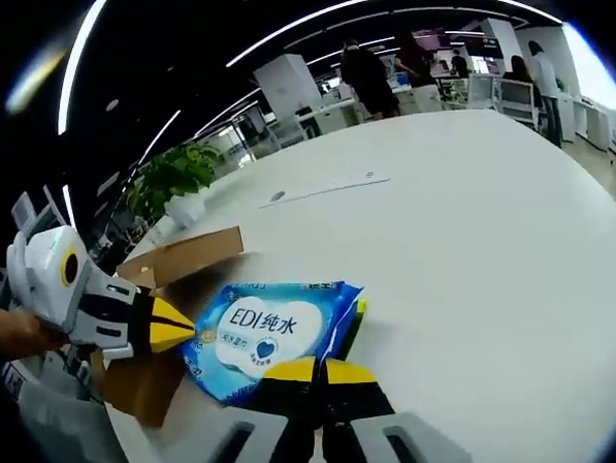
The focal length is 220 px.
**Question:** Checking: how far is the potted plant at (175, 171) from my camera right now?
A: 127.4 cm
B: 61.5 cm
**Answer:** B: 61.5 cm

**Question:** Checking: how far is the pack at (266, 328) from my camera right now?
A: 15.5 cm
B: 11.0 cm
**Answer:** A: 15.5 cm

**Question:** Checking: how far is the spot at (333, 214) from my camera right now?
A: 55.2 cm
B: 32.8 cm
C: 93.0 cm
D: 156.6 cm
**Answer:** B: 32.8 cm

**Question:** Checking: how far is the spot at (345, 116) from my camera right now?
A: 276.9 cm
B: 151.0 cm
**Answer:** A: 276.9 cm

**Question:** Checking: how far is the spot at (288, 337) from my camera right now?
A: 29.7 cm
B: 14.1 cm
**Answer:** B: 14.1 cm

**Question:** Checking: how far is the spot at (290, 159) from my camera right now?
A: 78.0 cm
B: 370.7 cm
C: 131.1 cm
D: 220.4 cm
**Answer:** A: 78.0 cm

**Question:** Range to the spot at (228, 280)?
A: 112.1 cm
B: 30.9 cm
C: 58.9 cm
D: 16.3 cm
**Answer:** B: 30.9 cm

